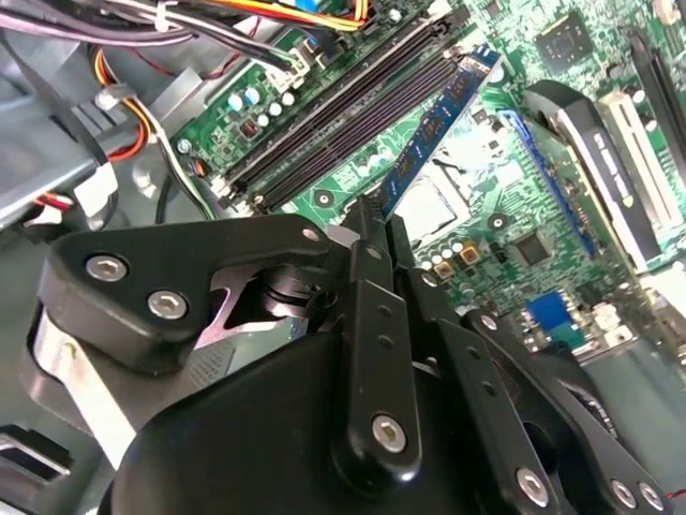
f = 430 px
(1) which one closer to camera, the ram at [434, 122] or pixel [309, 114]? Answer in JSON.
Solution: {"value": "ram at [434, 122]"}
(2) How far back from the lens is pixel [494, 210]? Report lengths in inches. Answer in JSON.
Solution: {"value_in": 10.0}
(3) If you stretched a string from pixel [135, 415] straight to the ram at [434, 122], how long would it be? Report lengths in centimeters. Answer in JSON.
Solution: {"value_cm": 13.3}
